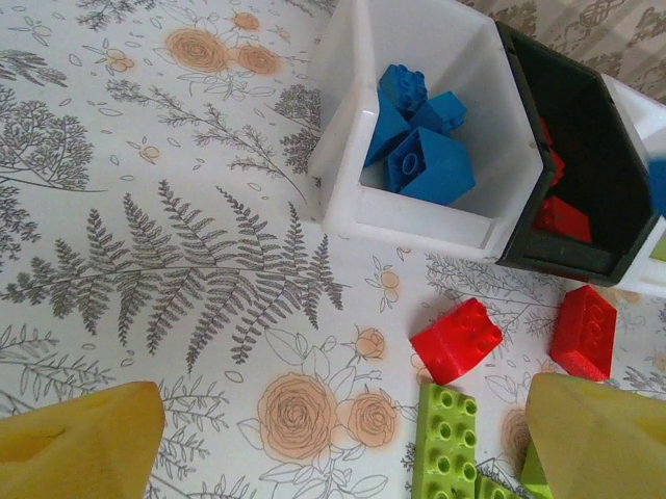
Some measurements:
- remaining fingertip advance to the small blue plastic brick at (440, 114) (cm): 21.1
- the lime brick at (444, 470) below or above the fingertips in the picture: below
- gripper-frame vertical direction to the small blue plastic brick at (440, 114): up
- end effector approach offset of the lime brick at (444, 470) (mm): 64
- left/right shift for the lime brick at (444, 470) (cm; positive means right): 5.2
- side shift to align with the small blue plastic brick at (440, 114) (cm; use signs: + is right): 6.6
